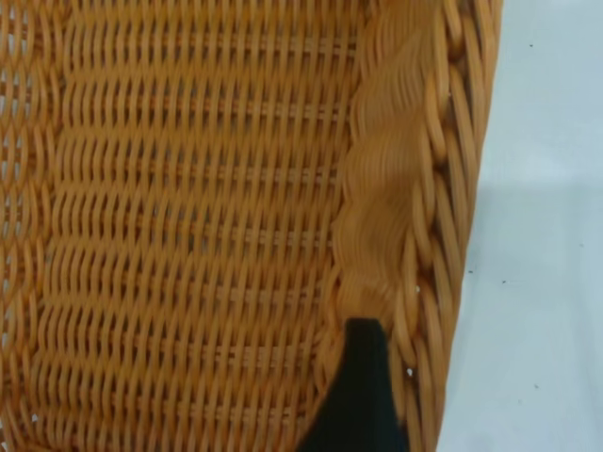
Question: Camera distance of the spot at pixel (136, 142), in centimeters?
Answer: 22.7 centimeters.

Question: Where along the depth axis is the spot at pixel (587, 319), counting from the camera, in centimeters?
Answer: 20.3 centimeters.

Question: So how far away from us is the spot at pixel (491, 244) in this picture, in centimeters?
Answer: 20.9 centimeters.

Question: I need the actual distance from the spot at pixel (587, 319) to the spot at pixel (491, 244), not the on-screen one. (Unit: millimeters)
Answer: 41 millimeters.

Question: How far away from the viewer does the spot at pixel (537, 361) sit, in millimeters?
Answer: 207 millimeters.

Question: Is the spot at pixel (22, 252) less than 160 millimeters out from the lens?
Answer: Nope.

